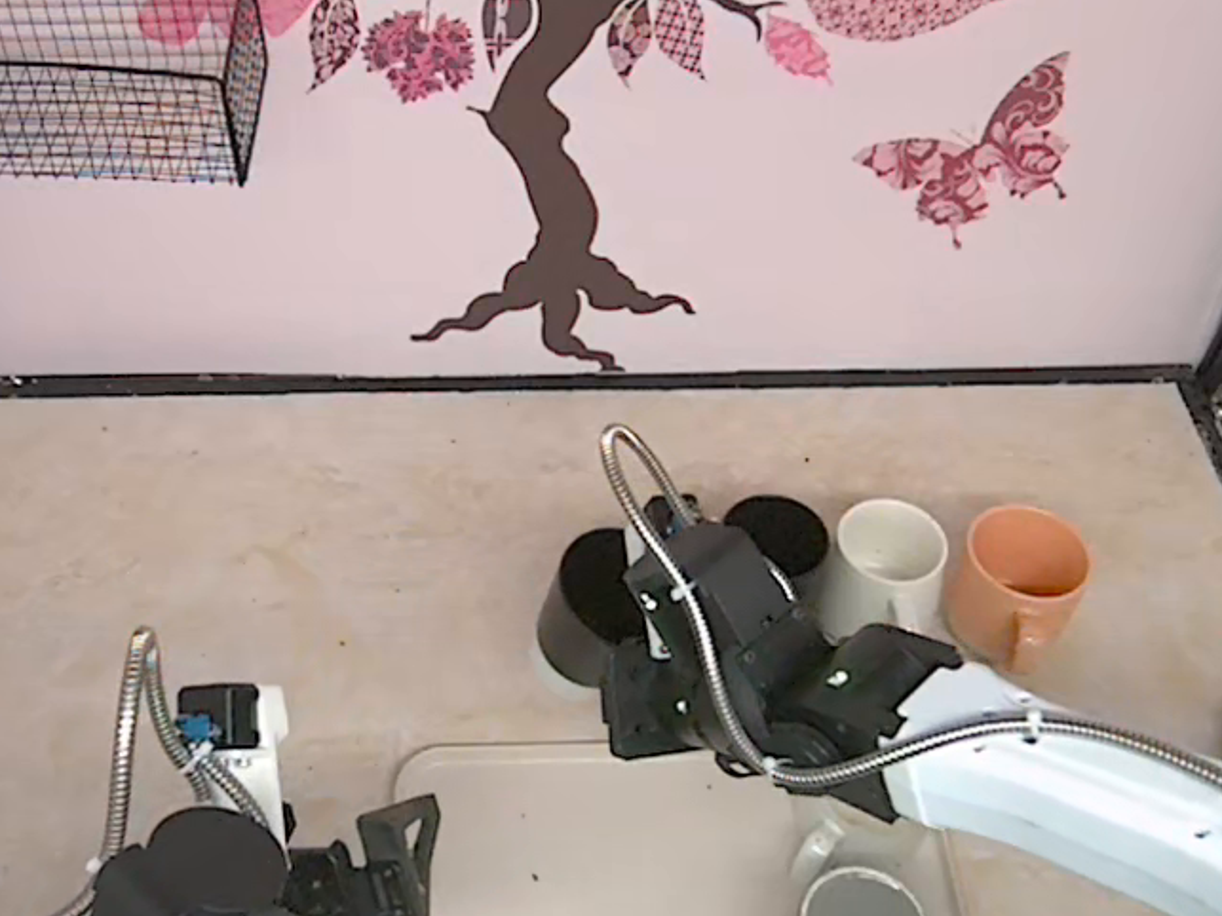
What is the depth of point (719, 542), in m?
0.667
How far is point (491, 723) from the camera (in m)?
1.012
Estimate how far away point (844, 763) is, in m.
0.621
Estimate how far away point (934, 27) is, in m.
1.039
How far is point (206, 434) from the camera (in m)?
1.208
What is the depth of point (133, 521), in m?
1.142
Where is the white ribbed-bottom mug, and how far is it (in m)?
(888, 565), 1.077 m
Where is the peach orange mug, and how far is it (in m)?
(1017, 597), 0.986 m
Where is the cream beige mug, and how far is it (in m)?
(861, 867), 0.819 m
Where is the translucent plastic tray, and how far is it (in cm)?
(603, 913), 92.4 cm
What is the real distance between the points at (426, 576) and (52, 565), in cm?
30.3
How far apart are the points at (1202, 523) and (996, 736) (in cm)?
68.9
